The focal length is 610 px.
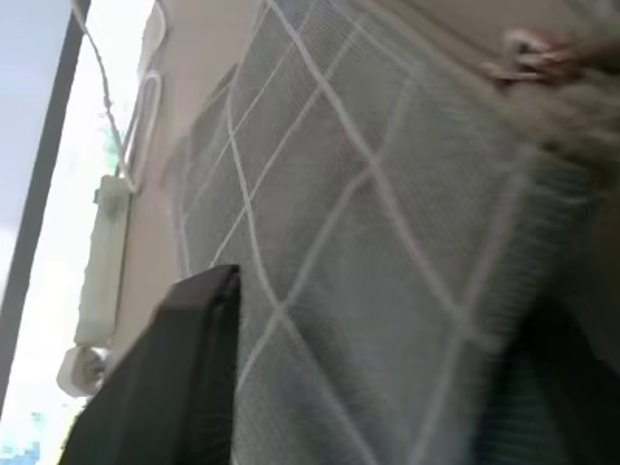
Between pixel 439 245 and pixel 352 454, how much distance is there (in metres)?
0.040

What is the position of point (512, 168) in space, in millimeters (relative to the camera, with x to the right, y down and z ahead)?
(24, -8, 74)

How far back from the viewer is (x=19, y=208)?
2.811ft

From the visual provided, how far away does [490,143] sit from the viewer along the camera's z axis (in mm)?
78

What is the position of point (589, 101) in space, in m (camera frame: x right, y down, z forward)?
(0.037, -0.017, 0.082)

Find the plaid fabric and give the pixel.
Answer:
(368, 251)

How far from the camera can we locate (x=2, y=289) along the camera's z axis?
2.652 feet

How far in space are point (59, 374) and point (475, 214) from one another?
1.789ft

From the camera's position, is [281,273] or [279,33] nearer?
[281,273]

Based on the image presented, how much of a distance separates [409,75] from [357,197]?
2.5 cm

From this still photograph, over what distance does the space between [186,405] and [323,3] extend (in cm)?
13.9

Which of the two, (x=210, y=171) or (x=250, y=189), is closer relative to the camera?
(x=250, y=189)

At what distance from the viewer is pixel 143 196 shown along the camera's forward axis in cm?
53.0

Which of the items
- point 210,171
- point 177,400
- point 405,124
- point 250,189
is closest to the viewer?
point 177,400

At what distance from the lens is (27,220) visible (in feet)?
2.788

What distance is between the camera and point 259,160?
18.7 cm

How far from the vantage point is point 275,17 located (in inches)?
8.26

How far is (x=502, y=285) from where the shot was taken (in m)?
0.074
